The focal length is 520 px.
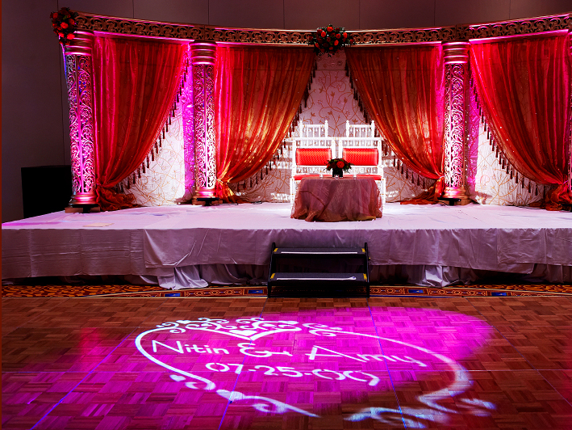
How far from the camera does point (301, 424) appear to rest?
7.27ft

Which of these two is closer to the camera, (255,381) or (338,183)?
(255,381)

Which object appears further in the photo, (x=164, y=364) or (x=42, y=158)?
(x=42, y=158)

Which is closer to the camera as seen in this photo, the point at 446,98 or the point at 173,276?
the point at 173,276

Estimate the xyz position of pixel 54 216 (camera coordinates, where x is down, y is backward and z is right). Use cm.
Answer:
(1, -590, -262)

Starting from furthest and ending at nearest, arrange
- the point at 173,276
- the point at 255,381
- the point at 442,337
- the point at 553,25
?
the point at 553,25
the point at 173,276
the point at 442,337
the point at 255,381

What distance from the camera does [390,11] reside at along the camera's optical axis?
7381 millimetres

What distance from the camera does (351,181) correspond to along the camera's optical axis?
5225 millimetres

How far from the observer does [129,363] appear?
290cm

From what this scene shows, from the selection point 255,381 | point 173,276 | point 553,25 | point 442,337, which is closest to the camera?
point 255,381

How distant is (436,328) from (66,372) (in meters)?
2.28

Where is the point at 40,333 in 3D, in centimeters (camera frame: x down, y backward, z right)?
(78, -342, -161)

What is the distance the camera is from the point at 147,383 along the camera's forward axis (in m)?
2.64

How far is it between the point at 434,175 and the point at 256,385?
5.41 m

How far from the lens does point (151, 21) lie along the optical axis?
6708 millimetres

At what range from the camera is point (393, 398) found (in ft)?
8.05

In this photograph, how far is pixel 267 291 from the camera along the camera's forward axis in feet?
14.8

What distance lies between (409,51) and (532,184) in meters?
2.48

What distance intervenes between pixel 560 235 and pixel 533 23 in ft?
10.8

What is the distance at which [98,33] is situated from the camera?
663 centimetres

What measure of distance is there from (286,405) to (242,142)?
536 centimetres

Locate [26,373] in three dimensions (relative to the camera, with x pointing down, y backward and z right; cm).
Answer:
(84, -277, -138)

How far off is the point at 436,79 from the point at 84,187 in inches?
194
